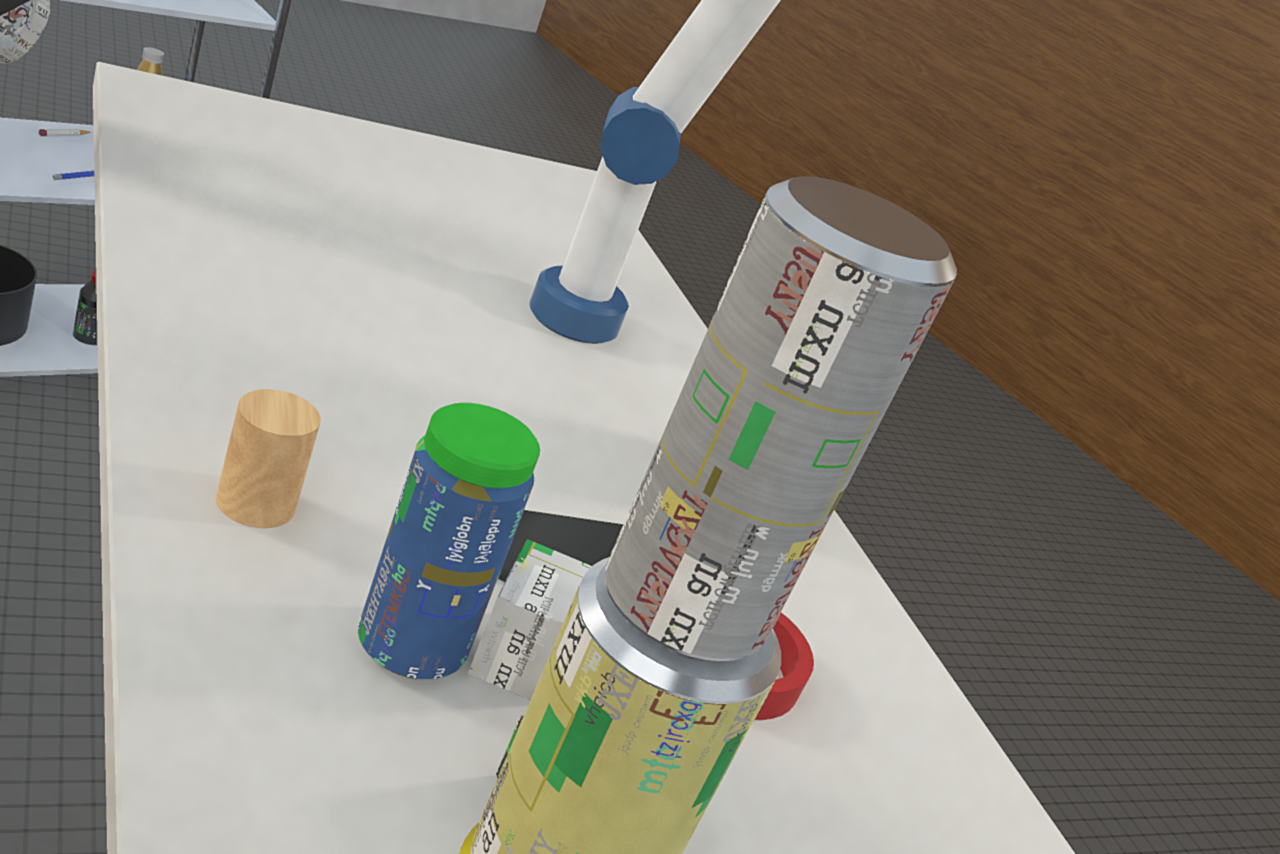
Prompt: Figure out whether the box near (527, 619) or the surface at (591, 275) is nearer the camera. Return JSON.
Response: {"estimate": "box near (527, 619)"}

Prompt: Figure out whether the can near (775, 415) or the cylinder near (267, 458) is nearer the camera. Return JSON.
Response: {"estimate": "can"}

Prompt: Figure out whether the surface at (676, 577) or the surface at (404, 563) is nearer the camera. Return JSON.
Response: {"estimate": "surface at (676, 577)"}

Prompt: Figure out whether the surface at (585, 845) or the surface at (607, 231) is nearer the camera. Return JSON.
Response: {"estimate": "surface at (585, 845)"}

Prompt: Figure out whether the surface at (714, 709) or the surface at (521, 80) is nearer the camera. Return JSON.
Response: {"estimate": "surface at (714, 709)"}

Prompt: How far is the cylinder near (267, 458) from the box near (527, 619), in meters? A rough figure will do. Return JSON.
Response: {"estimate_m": 0.18}

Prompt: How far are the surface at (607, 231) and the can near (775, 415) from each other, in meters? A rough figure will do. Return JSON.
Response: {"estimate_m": 0.79}

